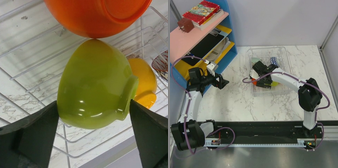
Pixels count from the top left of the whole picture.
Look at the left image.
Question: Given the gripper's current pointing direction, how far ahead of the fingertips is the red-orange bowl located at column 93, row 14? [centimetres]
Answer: 2.7cm

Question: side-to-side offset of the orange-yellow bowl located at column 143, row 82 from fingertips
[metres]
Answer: right: 0.077m

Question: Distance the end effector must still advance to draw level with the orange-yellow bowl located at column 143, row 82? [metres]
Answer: 0.059m

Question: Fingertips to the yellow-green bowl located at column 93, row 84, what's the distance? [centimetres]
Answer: 3.9cm

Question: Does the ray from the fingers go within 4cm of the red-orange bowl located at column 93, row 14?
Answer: no

